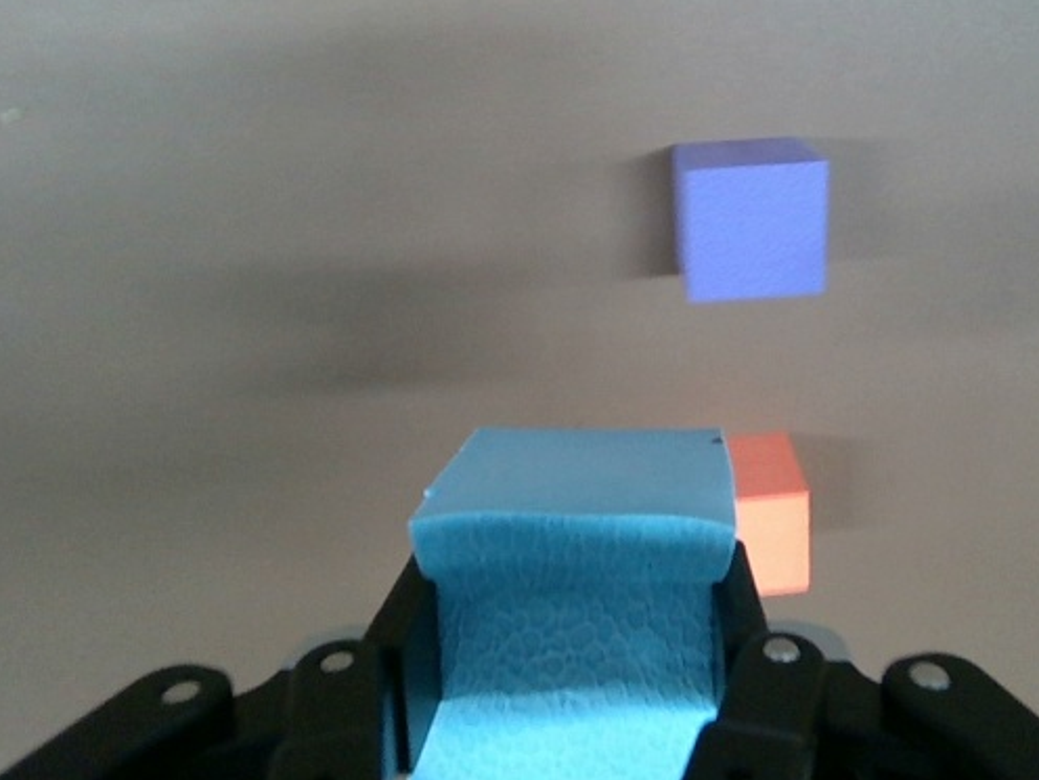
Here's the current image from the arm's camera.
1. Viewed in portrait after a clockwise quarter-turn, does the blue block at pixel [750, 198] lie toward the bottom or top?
bottom
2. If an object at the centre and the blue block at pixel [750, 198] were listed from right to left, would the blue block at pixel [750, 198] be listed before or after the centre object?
before
